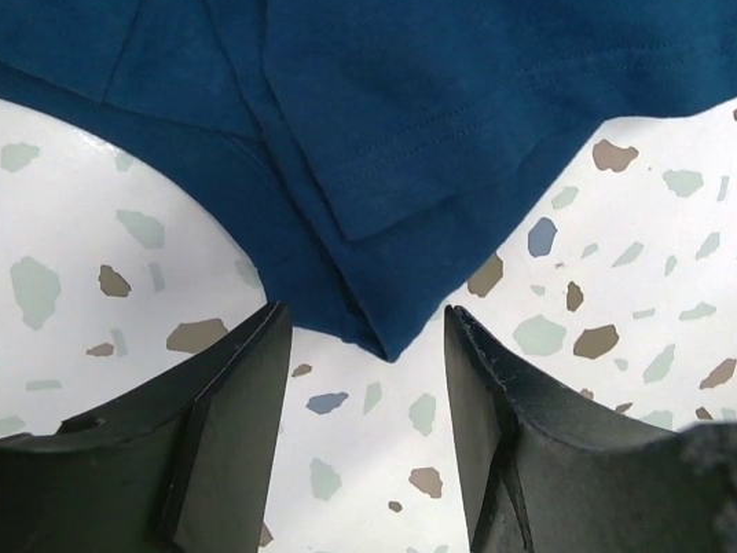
**What's the camera's distance to the navy cloth at pixel (x=366, y=74)? [inches] Tell me briefly.**
I'd estimate 6.2 in.

